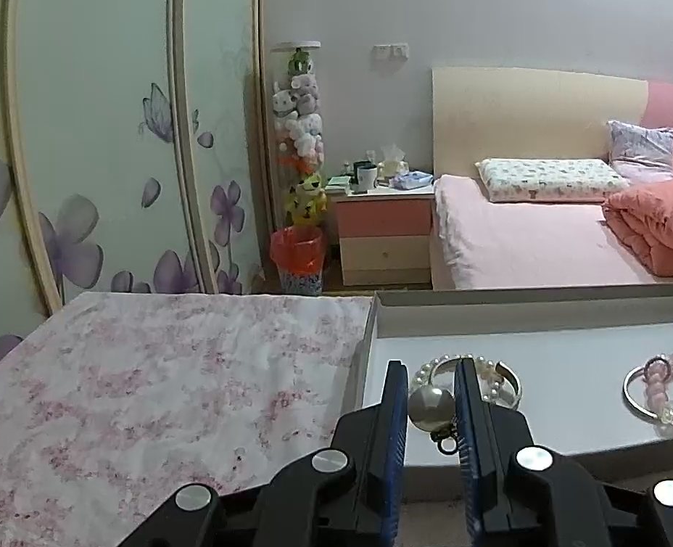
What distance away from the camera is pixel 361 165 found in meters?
2.130

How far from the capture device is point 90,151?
1.016m

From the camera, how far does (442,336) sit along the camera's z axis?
1.263ft

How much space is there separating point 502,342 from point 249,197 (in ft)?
6.226

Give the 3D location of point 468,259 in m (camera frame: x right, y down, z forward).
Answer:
(0.390, -0.042, 1.292)

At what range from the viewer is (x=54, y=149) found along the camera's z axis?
0.874 metres

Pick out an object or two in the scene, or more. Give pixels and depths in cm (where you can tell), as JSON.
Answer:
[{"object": "desk", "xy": [142, 393], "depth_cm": 34.6}, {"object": "silver ring", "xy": [642, 397]}, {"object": "large pearl pendant", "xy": [430, 408], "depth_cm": 12.0}]

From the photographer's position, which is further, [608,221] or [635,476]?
[608,221]

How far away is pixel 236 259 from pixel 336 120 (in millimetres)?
869

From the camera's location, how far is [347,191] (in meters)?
2.011

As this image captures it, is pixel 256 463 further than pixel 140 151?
No

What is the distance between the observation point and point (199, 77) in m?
1.536

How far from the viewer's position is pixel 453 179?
6.857ft

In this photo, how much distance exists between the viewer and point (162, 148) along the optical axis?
54.29 inches

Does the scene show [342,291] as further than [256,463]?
Yes

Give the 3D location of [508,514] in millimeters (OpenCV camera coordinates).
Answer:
(27, 41, 63)

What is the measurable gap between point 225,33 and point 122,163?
0.908m

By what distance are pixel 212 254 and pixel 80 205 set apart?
75.5 cm
